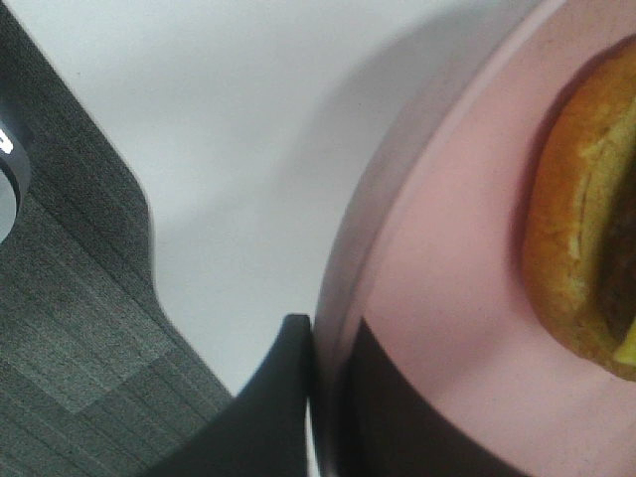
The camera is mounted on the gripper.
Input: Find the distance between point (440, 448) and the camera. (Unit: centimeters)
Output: 6.7 cm.
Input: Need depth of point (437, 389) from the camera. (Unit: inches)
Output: 5.0 in.
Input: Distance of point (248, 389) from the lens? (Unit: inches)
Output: 3.3 in.
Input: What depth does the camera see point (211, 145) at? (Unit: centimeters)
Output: 18.9 cm.
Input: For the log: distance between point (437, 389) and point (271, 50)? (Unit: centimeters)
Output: 12.9 cm.
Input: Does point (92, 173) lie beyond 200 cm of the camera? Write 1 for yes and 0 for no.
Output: 0
